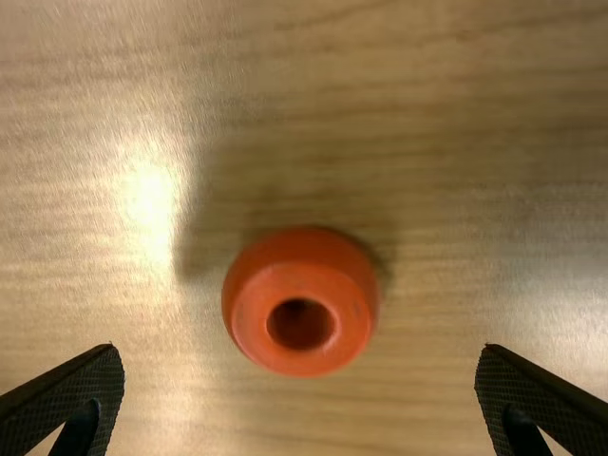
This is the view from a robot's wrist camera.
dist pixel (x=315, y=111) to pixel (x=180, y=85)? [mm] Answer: About 34 mm.
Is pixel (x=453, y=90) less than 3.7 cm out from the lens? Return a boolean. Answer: False
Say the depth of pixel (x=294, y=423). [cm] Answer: About 13.9 cm.
